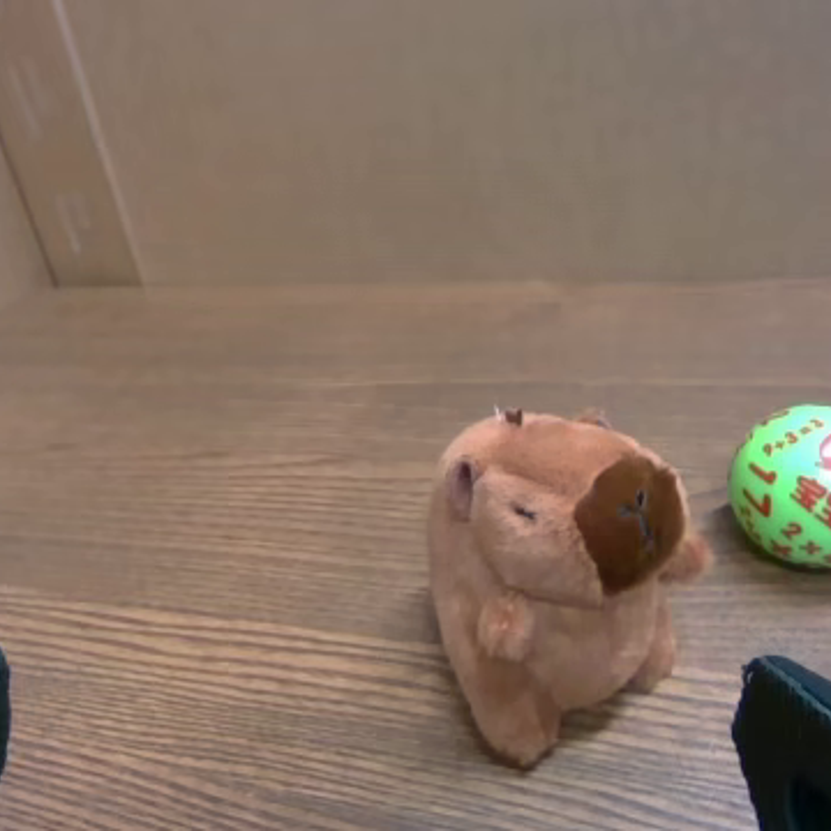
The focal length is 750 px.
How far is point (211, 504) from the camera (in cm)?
40.0
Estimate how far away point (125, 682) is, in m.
0.305
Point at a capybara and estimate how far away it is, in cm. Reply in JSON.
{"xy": [555, 573], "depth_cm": 21.5}
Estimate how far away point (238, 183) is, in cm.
61.6
